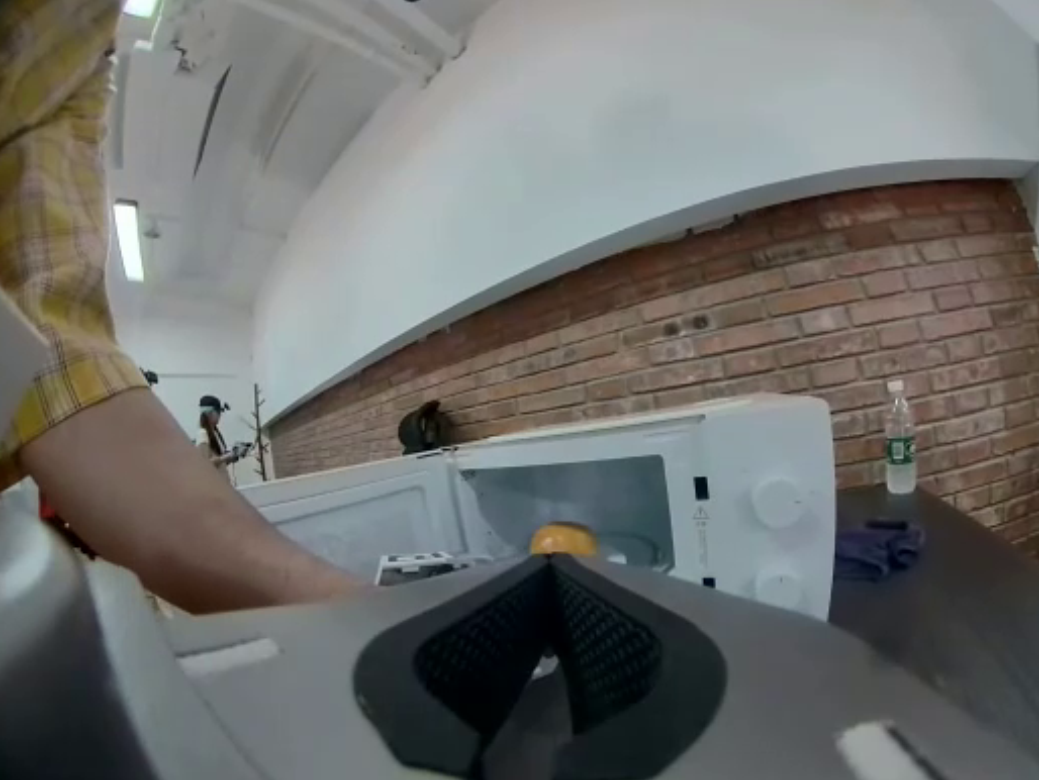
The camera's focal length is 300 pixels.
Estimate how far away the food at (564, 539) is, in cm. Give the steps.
Physical size ~ 8.8 cm
Edges: (532, 539), (597, 539)
Apparent size = 597 - 532 = 65 px
Distance = focal length * physical size / apparent size = 300 * 8.8 / 65 = 40.6 cm
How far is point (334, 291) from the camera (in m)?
1.38
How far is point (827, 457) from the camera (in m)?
0.18
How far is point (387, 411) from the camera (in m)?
1.36
